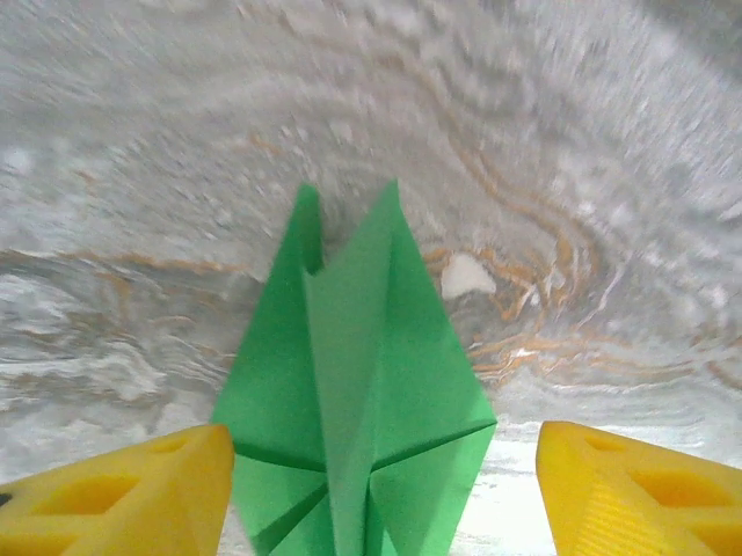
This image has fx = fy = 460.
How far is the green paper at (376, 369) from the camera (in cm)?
17.5
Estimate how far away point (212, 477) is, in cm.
8.4
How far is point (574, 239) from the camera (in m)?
0.182
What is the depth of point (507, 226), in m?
0.181
